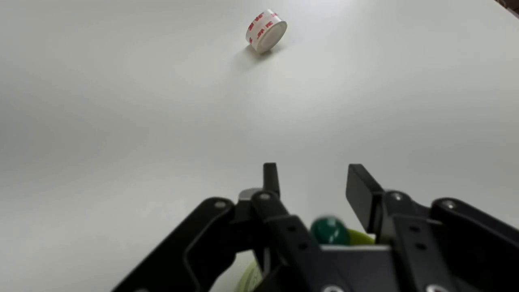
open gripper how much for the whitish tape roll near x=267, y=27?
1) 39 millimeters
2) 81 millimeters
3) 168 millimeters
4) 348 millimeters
1) 39 millimeters
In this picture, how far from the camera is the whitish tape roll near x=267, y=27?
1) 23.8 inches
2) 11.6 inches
2) 11.6 inches
